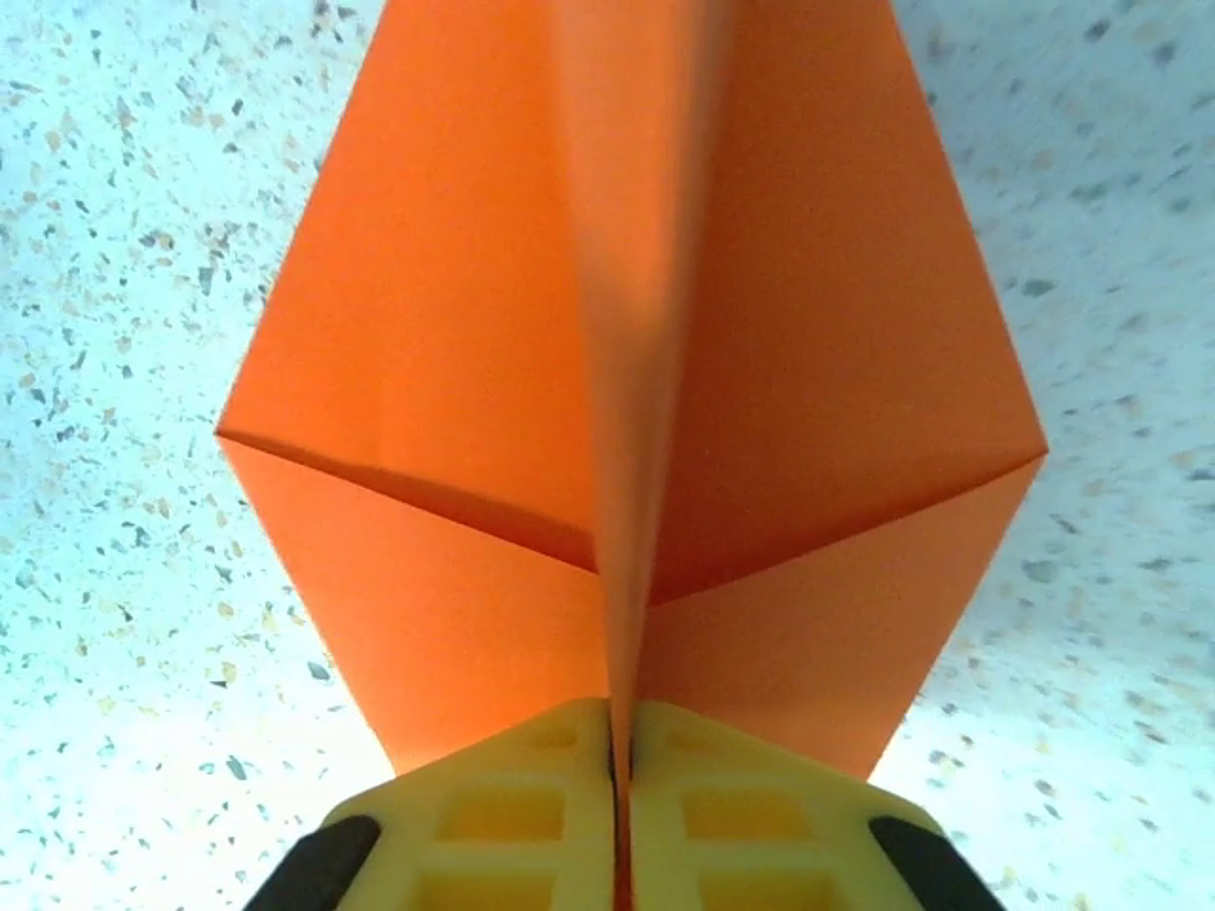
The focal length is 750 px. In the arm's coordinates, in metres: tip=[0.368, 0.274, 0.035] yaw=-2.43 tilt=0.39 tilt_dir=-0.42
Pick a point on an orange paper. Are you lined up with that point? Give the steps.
Orange paper: at (631, 397)
Going straight down, the gripper lands at: (647, 667)
Error right in the image ≈ 0.001 m
Error up in the image ≈ 0.043 m
Image right, in the arm's axes = (cos(yaw), sin(yaw)) = (cos(-2.43), sin(-2.43)) = (-0.757, -0.653)
Image up, in the arm's axes = (-sin(yaw), cos(yaw)) = (0.653, -0.757)
Move = error right × image right + error up × image up = 0.001 × (-0.757, -0.653) + 0.043 × (0.653, -0.757) = (0.027, -0.033) m
Goal = tip + move = (0.368, 0.274) + (0.027, -0.033) = (0.395, 0.241) m
Distance to move = √(0.027² + (-0.033)²) = 0.043 m
Lined up (within 0.02 m)? 0.043 ≥ 0.02, so no
